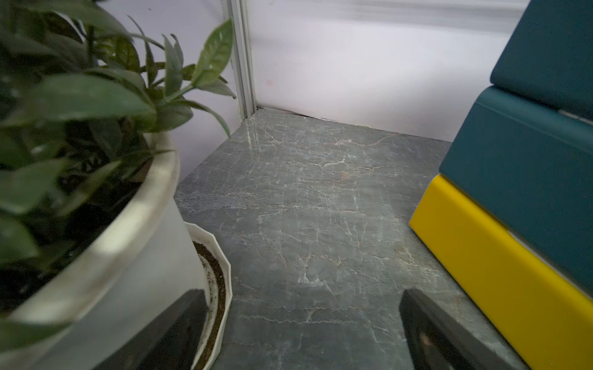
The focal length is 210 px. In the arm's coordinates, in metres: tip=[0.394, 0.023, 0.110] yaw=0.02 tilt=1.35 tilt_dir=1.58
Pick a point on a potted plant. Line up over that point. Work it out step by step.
Potted plant: at (89, 108)
Going straight down, the gripper lands at: (295, 359)
Offset right in the image ~ -0.045 m
Offset up in the image ~ 0.001 m
Image right, in the arm's axes = (cos(yaw), sin(yaw)) = (cos(0.02), sin(0.02)) = (1.000, 0.020)
Image up, in the arm's axes = (-sin(yaw), cos(yaw)) = (-0.020, 1.000)
Move = offset right * image right + offset up * image up = -0.045 * (1.000, 0.020) + 0.001 * (-0.020, 1.000) = (-0.045, 0.000) m
New position = tip + move = (0.394, 0.023) + (-0.045, 0.000) = (0.349, 0.023) m
Length of the move = sqrt((-0.045)**2 + 0.000**2) = 0.045 m
Already lined up (within 0.02 m)? 0.045 >= 0.02, so no
